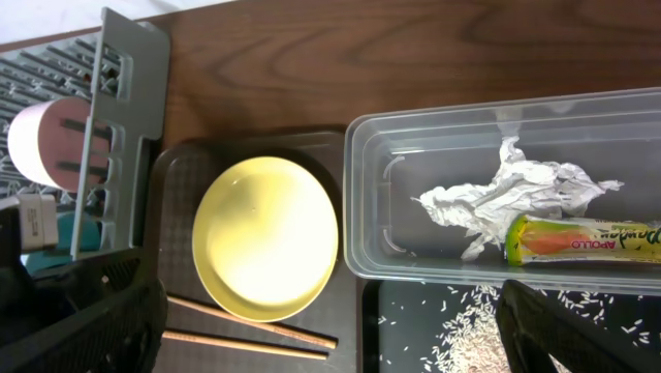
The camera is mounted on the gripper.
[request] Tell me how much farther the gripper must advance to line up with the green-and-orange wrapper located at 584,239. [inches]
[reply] Approximately 6.5 inches.
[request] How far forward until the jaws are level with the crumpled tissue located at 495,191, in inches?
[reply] Approximately 8.3 inches.
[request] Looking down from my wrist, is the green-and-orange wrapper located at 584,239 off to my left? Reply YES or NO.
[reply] NO.
